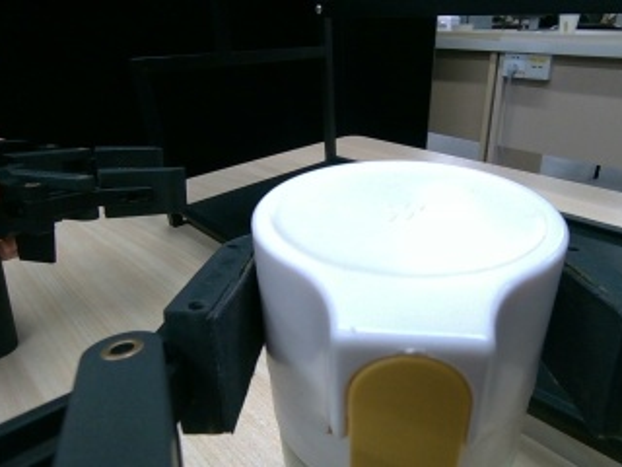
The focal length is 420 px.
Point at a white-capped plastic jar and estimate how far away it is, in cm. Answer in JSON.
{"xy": [409, 292], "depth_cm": 6.4}
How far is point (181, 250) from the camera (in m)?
0.368
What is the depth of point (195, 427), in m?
0.076
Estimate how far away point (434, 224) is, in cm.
8.1
